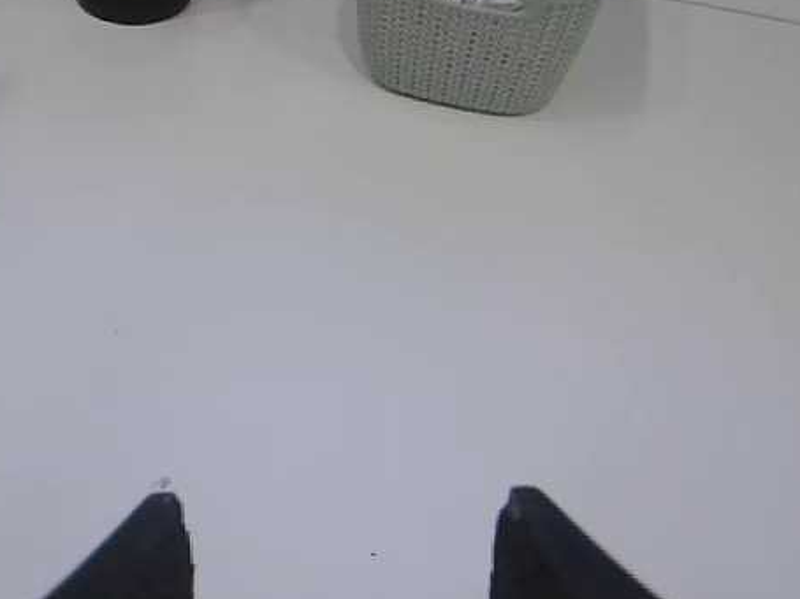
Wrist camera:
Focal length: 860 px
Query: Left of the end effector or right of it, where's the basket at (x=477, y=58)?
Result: Right
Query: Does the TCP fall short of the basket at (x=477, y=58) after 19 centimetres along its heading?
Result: Yes
